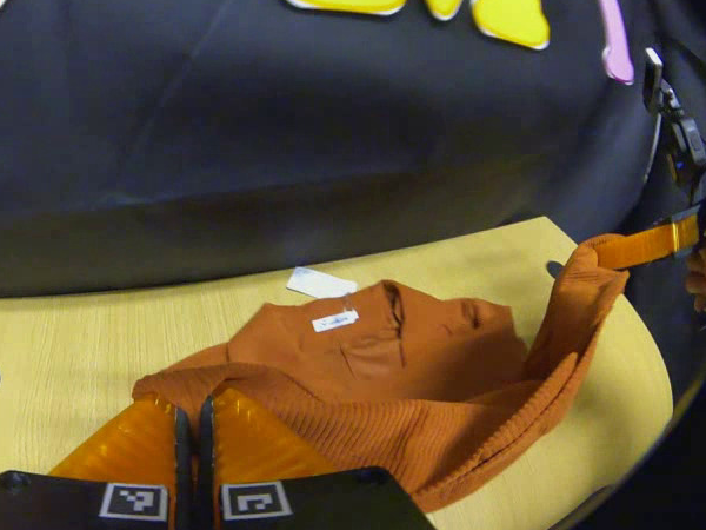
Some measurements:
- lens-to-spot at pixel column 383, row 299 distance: 45.8 centimetres.
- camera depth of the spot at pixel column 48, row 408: 25.3 centimetres.
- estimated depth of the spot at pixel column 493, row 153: 43.5 centimetres.
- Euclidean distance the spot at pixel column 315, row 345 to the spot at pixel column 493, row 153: 32.9 centimetres.
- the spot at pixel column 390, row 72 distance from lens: 27.9 centimetres.
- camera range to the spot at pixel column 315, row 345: 38.9 centimetres.
